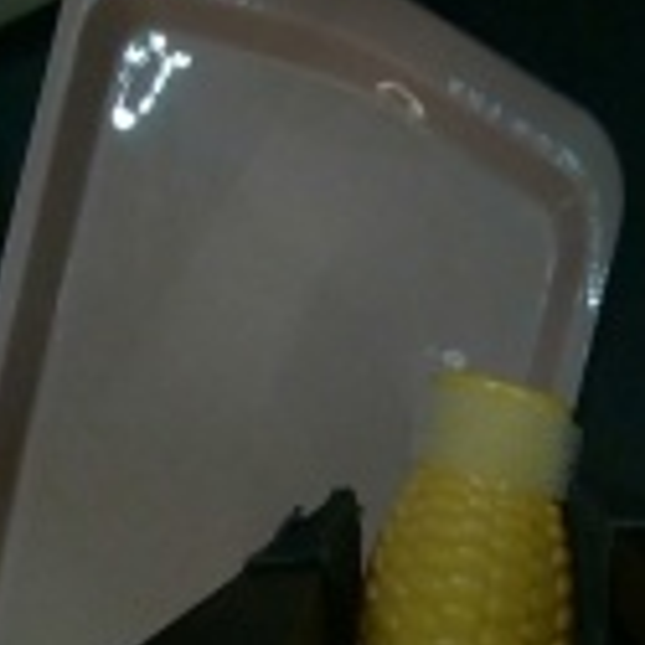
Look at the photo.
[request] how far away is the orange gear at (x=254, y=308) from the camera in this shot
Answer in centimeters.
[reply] not in this picture
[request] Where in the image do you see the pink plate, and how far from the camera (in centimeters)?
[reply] (x=224, y=384), 22.0 centimetres
